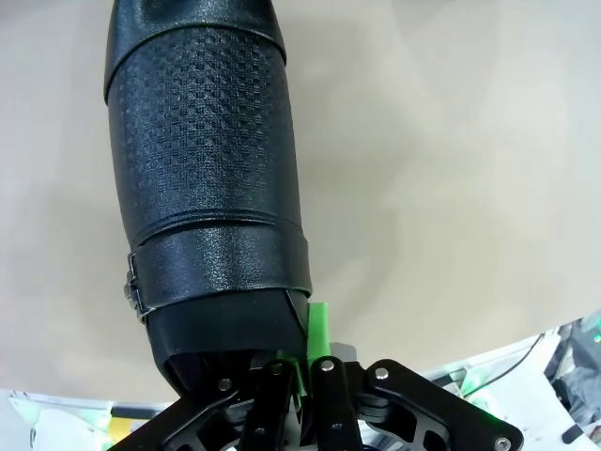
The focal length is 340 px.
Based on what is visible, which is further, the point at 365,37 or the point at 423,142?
the point at 423,142

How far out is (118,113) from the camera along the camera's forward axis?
11.3 cm

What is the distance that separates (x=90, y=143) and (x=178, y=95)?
3.49 inches

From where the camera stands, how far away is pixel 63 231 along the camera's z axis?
0.580ft

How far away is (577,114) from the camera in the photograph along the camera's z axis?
19.2cm

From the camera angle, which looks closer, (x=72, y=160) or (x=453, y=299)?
(x=72, y=160)

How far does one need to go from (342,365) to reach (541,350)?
2.124 feet

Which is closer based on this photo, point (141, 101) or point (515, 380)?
point (141, 101)

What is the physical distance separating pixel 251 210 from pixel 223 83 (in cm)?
4.7

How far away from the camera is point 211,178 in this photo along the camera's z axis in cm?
11.0

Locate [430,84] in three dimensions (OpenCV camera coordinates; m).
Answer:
(0.073, -0.084, 0.173)

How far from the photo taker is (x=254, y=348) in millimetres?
106

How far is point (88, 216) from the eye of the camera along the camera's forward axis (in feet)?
0.577

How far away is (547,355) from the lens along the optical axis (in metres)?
0.536

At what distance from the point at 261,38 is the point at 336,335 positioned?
0.658ft

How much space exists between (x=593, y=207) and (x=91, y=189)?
15.73 inches

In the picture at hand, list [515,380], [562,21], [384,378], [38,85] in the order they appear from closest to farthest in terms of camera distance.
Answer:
[384,378] → [38,85] → [562,21] → [515,380]

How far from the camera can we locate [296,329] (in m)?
0.115

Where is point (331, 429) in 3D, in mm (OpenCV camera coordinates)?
(8, 51, 78)

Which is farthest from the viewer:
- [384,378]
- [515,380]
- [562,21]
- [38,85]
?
[515,380]

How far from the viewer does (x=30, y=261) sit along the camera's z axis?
0.592 feet

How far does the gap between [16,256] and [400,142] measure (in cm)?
26.3

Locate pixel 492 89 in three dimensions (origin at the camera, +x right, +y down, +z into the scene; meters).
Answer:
(0.119, -0.088, 0.178)
